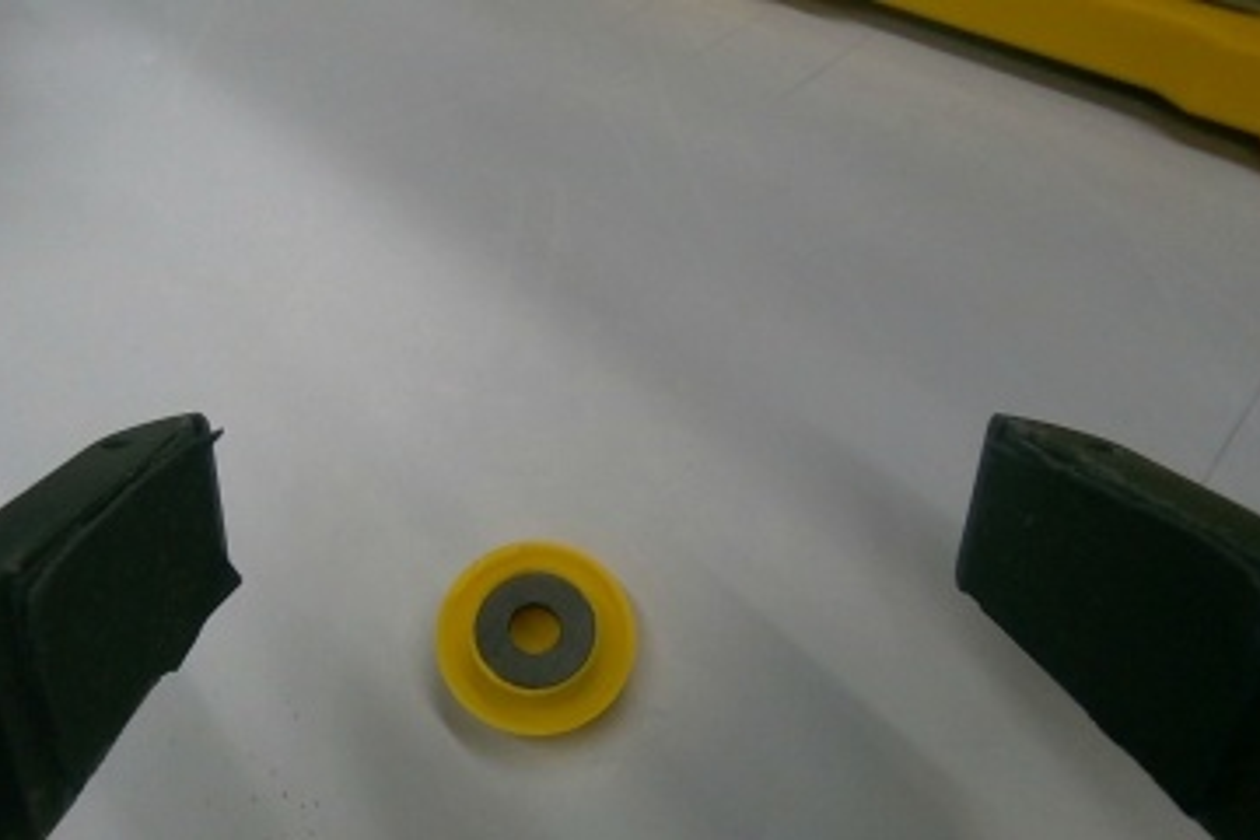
Verify: width of the small yellow disc > 0.05 meters? Reply YES or NO. NO.
